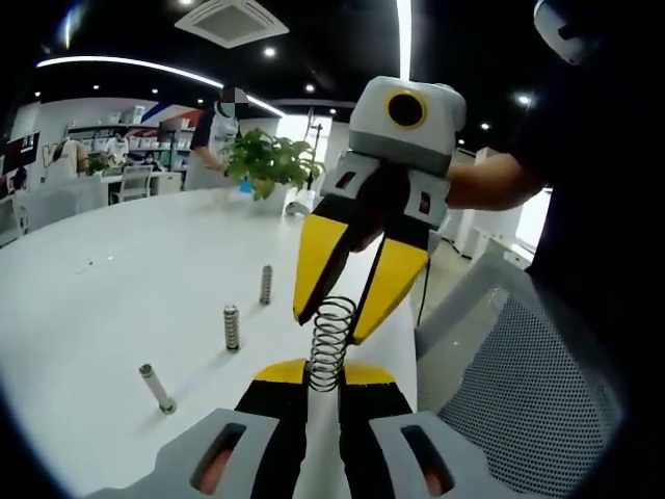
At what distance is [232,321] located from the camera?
0.653 feet

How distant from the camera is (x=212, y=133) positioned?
1.059 metres

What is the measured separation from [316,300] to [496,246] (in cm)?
408.0

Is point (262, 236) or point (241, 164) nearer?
point (262, 236)

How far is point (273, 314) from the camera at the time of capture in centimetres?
28.6

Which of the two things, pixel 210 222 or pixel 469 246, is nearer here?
pixel 210 222

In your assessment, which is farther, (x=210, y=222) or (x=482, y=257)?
(x=210, y=222)

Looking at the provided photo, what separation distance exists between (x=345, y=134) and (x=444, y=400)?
558.3cm

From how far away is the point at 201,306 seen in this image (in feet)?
0.852

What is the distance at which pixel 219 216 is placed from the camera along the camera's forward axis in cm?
67.2

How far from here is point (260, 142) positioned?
0.716 meters

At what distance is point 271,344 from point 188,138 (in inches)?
191.26

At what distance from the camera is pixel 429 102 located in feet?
0.344

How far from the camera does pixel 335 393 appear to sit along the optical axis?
186mm

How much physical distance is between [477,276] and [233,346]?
1.078 feet

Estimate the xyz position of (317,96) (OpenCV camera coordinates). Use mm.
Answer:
(-280, -3711, 4086)

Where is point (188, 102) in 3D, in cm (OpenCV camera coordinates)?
(-316.2, -346.5, 323.3)

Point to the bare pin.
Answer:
(159,388)
